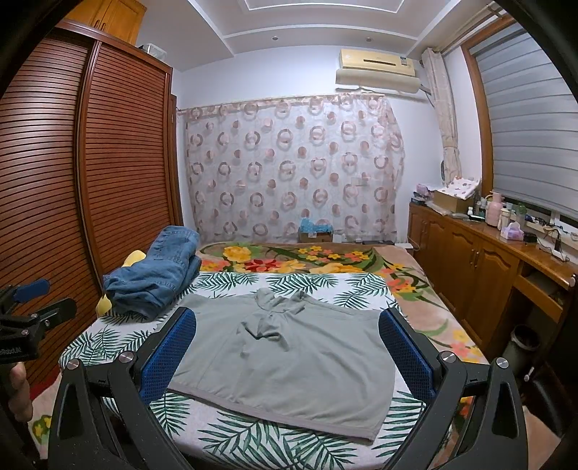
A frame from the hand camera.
Input: Which of the wooden cabinet at (x=481, y=260) and pixel (x=191, y=111) is at the greater distance from the camera?
Output: Pixel (x=191, y=111).
Input: Which of pixel (x=349, y=214) and pixel (x=127, y=237) is at the greater distance from the camera?
Output: Pixel (x=349, y=214).
Input: Which of pixel (x=389, y=106) and the floral blanket at (x=307, y=260) is at the greater distance from the camera?
Output: Pixel (x=389, y=106).
